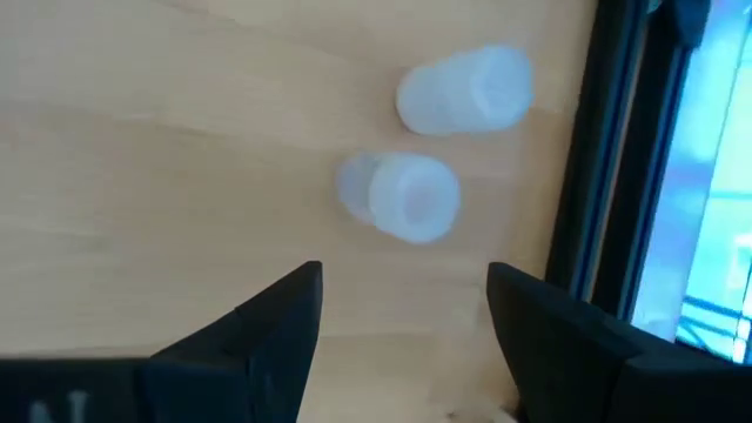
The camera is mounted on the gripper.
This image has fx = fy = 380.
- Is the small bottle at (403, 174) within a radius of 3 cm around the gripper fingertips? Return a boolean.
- False
